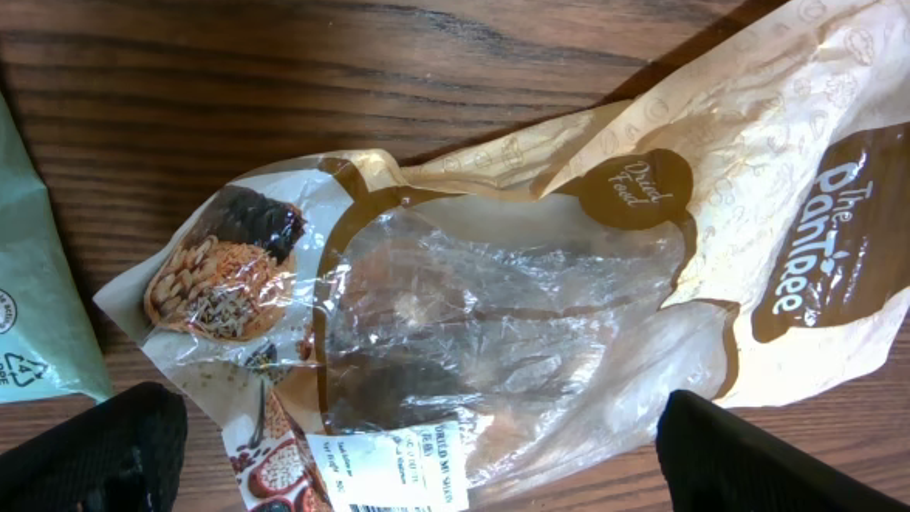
1. If the hand sits mid-frame, which side of it, left or right, has less room to spare because of the teal packet @ (x=6, y=336)?
left
2. If a perception system reported the teal packet @ (x=6, y=336)'s side relative to the gripper in the camera view without error, which side would it report, right or left?
left
